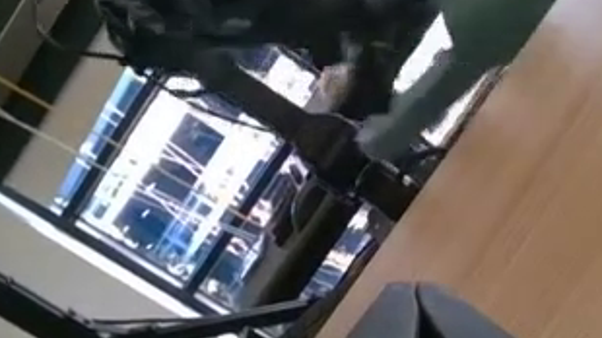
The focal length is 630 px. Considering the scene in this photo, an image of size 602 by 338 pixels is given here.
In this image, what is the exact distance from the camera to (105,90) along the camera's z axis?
11.374 feet

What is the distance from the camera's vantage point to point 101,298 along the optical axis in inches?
127.18

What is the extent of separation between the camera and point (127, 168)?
3514 mm

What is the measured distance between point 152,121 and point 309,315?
2877 mm

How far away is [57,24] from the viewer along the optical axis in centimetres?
339.7

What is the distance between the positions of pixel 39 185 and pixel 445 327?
3.723 meters

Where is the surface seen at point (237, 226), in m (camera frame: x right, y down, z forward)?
(-0.341, 0.323, 3.564)

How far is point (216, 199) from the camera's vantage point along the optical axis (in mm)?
3550

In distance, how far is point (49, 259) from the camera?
10.701ft

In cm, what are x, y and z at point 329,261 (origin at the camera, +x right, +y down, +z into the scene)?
(5.1, 15.8, 107.1)

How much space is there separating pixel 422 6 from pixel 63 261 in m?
3.129

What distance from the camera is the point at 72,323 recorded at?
0.780 meters

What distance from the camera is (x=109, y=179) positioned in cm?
352.3

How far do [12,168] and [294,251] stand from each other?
9.364 feet

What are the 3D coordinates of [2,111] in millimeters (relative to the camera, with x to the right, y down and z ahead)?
(-1520, -290, 3410)

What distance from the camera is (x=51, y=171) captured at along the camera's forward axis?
351.5cm
